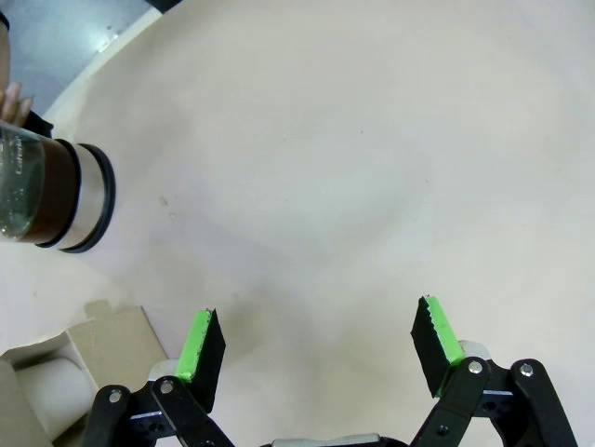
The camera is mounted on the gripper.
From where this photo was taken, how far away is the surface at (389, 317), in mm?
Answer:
227 mm
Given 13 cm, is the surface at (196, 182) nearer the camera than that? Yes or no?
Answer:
no
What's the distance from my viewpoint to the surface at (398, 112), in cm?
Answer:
23.5 cm
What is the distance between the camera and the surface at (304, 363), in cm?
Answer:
23.3 cm
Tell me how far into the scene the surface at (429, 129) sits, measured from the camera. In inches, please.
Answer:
9.1 in
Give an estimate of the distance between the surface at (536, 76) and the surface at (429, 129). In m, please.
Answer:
0.125 m
